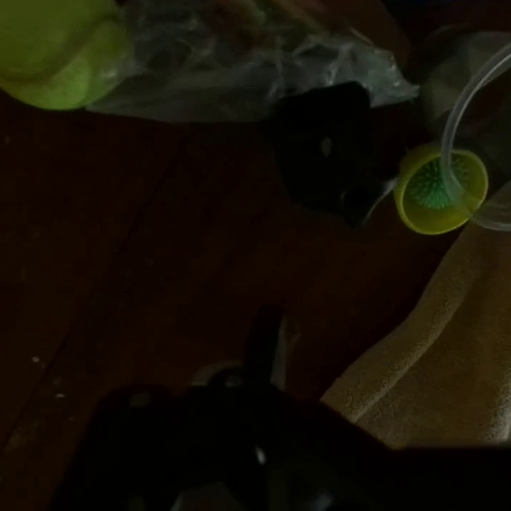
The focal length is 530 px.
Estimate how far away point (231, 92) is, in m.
0.238
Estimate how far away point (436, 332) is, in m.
0.412
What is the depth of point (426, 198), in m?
0.325
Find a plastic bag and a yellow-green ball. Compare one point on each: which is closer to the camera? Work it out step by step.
Plastic bag: at (231, 51), depth ~ 23.5 cm
Yellow-green ball: at (50, 44), depth ~ 21.2 cm
Comparison: 21.2 < 23.5
Closer to the camera: yellow-green ball
